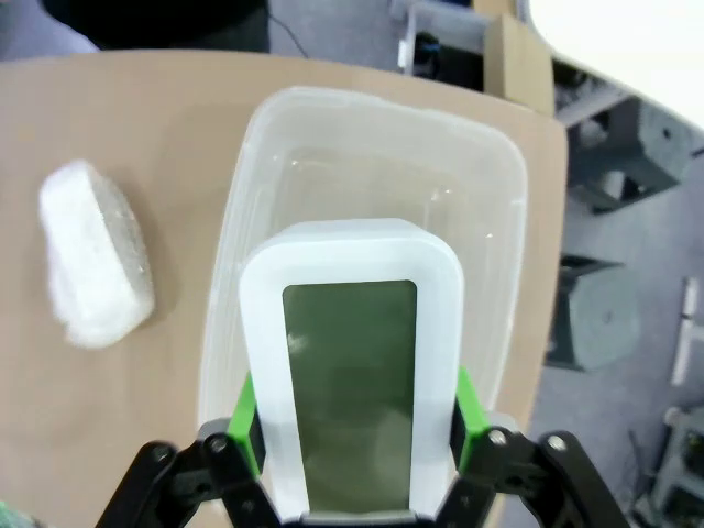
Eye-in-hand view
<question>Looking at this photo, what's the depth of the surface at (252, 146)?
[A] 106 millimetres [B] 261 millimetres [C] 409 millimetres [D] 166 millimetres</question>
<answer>[B] 261 millimetres</answer>
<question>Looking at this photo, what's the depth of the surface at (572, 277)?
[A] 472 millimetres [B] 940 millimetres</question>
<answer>[B] 940 millimetres</answer>
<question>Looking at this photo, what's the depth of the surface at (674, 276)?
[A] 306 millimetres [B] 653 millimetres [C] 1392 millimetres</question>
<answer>[C] 1392 millimetres</answer>
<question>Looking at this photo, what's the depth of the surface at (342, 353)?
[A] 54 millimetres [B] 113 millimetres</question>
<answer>[B] 113 millimetres</answer>
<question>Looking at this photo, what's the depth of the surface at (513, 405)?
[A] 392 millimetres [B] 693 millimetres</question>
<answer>[A] 392 millimetres</answer>
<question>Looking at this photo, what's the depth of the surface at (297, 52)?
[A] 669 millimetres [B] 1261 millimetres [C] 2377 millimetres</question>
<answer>[B] 1261 millimetres</answer>
